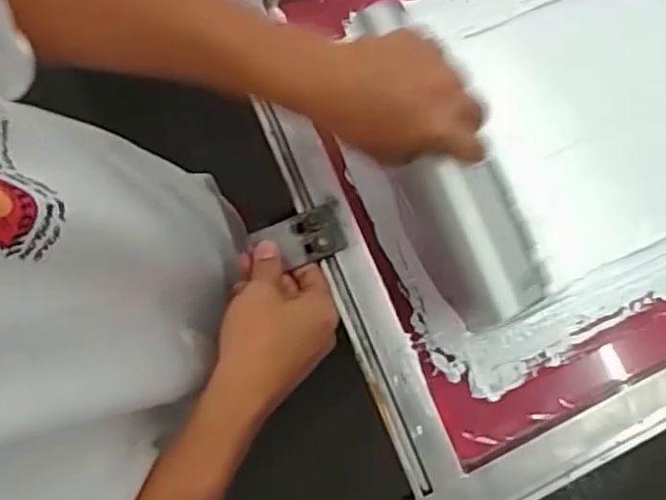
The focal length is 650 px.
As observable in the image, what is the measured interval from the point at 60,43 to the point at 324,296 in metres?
0.228

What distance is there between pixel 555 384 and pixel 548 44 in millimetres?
291

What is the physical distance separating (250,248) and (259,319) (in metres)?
0.080

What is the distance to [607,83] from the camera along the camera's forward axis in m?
0.541

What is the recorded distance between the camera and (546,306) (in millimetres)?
517

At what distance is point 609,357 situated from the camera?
0.515 meters

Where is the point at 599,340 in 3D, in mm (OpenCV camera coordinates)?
(218, 72, 514)

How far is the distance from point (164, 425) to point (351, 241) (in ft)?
0.591

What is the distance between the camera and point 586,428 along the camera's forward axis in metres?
0.482

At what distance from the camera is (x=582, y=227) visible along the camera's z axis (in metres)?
0.532

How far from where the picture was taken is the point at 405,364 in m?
0.495

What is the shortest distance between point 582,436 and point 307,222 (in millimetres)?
261

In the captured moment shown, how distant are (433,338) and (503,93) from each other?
0.220 meters

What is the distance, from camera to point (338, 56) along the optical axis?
0.372 metres

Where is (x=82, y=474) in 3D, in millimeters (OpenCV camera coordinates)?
(-112, 101, 334)

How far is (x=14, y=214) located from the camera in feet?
0.876

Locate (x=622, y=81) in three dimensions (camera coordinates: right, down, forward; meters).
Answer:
(0.260, -0.149, 0.539)

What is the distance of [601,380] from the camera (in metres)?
0.508
